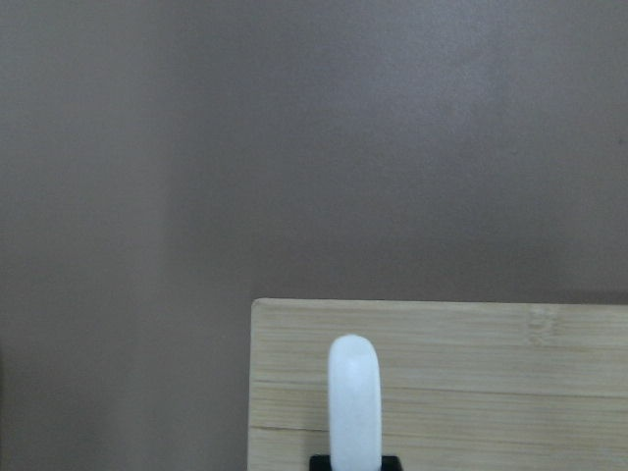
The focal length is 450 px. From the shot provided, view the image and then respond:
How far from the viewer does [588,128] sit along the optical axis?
24.2 centimetres

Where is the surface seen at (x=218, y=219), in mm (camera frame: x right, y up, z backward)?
(-56, 8, -262)

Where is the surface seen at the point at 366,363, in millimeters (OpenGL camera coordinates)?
(17, -44, -154)

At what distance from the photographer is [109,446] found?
25.7 cm

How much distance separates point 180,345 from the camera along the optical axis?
257 millimetres

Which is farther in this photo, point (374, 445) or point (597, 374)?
point (597, 374)

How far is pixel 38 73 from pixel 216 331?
0.650ft

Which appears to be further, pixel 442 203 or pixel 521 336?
pixel 442 203

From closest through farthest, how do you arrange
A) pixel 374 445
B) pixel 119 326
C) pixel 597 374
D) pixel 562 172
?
1. pixel 374 445
2. pixel 597 374
3. pixel 562 172
4. pixel 119 326

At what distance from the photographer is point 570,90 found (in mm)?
245

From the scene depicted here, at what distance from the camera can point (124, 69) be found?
0.911 ft

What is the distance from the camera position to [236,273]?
0.844ft

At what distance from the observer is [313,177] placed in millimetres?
257

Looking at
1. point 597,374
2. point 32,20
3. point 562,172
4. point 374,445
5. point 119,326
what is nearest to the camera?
point 374,445

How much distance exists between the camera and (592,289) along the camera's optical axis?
0.766ft

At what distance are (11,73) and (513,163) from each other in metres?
0.31

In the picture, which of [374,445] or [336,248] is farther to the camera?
[336,248]

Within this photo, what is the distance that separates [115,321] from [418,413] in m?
0.18

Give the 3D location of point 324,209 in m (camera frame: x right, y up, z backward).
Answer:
(0.005, 0.014, -0.255)

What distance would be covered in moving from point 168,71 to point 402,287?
0.618 feet

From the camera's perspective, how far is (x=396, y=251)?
24.8 cm

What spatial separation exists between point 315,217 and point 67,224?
151mm

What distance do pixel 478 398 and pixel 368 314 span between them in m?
0.07
